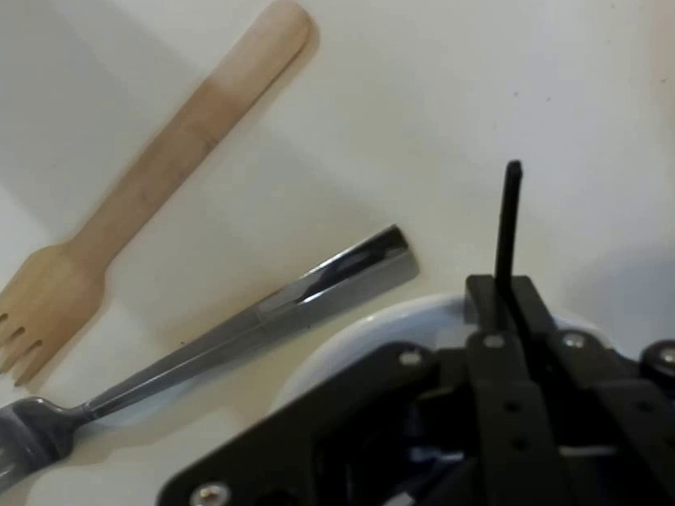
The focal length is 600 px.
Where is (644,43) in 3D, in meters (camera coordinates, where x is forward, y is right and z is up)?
(0.180, 0.097, 0.066)

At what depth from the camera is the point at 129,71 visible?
7.54 inches

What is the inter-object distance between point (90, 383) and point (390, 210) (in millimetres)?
117

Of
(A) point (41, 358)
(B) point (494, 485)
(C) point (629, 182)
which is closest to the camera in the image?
(B) point (494, 485)

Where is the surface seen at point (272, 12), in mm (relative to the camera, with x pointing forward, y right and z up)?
(185, -19, 74)

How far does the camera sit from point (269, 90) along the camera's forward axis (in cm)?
19.0

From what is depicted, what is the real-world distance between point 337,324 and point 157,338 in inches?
2.37

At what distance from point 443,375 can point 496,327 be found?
0.020 metres

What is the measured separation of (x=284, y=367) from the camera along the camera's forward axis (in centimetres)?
20.8

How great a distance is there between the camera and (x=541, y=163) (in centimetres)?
19.0

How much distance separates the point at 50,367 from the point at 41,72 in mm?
96

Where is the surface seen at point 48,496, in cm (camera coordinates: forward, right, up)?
(22.0, -10.0, -8.5)

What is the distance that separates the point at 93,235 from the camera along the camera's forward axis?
0.201 metres

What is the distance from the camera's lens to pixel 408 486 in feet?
0.388

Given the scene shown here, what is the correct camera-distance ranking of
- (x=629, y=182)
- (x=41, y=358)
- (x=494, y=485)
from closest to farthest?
(x=494, y=485) < (x=629, y=182) < (x=41, y=358)

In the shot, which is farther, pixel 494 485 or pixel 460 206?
pixel 460 206

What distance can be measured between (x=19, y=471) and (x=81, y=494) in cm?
2.1

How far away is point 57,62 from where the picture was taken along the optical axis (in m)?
0.193

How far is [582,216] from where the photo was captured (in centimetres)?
19.3

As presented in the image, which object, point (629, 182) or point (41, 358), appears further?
point (41, 358)

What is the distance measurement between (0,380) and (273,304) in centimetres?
9.6

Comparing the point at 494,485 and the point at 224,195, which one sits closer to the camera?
the point at 494,485

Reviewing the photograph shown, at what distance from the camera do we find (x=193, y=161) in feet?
0.640
